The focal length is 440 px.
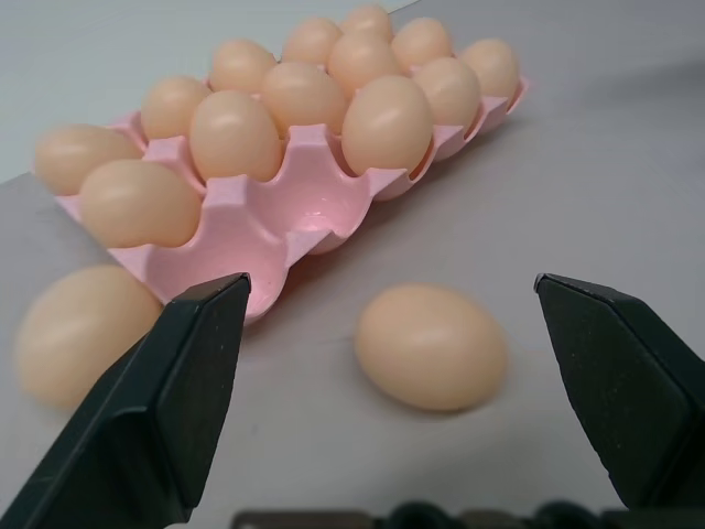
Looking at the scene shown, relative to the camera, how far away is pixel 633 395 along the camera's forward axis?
70 mm

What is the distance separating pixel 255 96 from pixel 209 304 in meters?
0.164

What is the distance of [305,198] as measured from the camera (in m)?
0.187

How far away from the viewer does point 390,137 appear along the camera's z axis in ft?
0.579

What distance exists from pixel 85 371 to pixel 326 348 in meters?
0.077

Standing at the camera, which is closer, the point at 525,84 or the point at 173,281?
the point at 173,281

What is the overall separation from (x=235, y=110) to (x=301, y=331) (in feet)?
0.314

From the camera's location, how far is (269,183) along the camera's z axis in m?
0.181

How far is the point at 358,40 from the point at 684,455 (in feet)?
0.745

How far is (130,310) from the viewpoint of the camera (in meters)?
0.139

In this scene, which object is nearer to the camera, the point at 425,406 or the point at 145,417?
the point at 145,417

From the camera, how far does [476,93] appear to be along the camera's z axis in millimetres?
213

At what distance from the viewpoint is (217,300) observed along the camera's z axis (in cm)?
8.0

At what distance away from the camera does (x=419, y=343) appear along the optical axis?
125 mm

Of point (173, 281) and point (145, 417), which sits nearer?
point (145, 417)

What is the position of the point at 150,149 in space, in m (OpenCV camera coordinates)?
(-0.089, -0.052, 0.188)

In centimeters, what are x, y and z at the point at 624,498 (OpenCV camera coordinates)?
(4.5, 3.9, 7.2)

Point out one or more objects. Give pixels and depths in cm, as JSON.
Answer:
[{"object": "egg carton", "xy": [296, 214], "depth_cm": 18.5}, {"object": "loose egg", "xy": [432, 345], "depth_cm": 12.5}]
